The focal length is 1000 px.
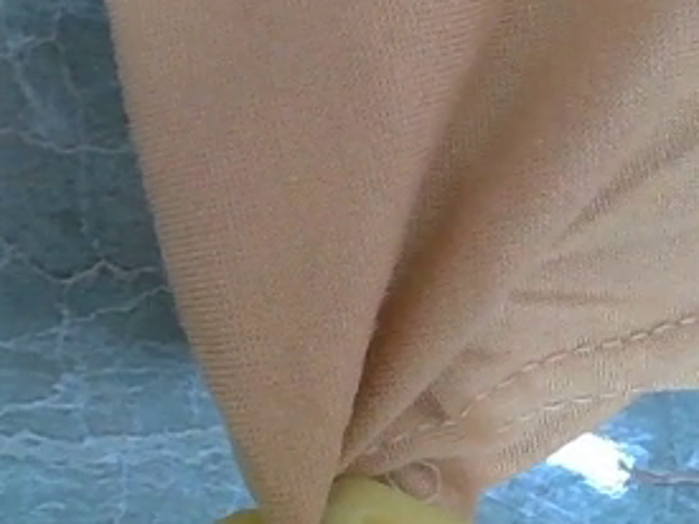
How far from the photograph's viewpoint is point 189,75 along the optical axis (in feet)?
0.319

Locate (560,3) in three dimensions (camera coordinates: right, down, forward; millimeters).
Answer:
(21, -26, 99)

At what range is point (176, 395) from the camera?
0.390ft

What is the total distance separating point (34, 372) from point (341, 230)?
1.65 inches

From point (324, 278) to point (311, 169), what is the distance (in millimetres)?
11

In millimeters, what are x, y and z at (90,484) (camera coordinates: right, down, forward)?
(-32, 27, 122)

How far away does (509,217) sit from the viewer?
0.102m

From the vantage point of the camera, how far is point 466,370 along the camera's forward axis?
4.34 inches

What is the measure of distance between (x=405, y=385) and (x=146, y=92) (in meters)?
0.039

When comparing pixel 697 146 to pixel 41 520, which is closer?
pixel 697 146

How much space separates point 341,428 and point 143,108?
3.7cm

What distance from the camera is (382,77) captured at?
9.7cm

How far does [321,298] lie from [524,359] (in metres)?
0.026

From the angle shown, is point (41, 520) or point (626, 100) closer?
point (626, 100)

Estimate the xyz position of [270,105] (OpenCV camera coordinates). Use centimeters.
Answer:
(-0.8, -1.5, 9.8)

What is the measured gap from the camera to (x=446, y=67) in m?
0.099

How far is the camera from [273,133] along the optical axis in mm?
98

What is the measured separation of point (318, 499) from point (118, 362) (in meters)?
0.036

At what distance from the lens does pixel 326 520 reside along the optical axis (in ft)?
0.287

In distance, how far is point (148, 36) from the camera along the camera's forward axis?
9.7 cm
